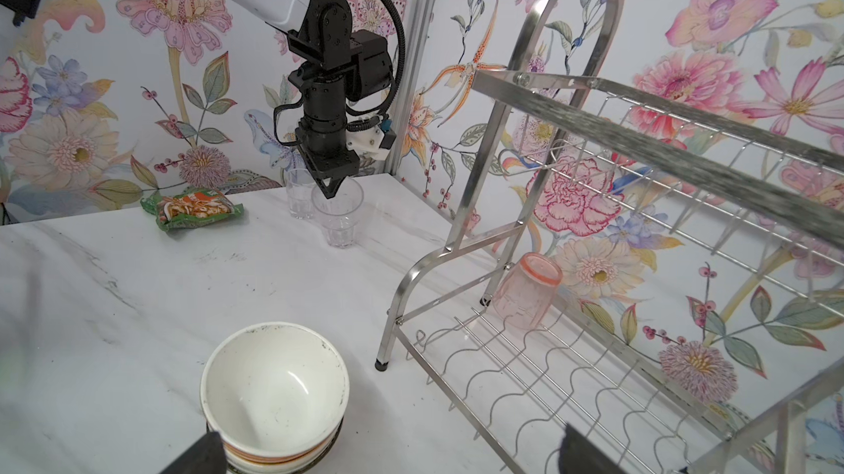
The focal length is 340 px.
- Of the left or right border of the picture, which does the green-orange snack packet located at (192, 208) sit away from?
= right
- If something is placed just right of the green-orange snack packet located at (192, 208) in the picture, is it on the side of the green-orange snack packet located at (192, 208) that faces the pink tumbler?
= yes
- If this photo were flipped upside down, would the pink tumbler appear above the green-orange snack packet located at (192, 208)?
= yes
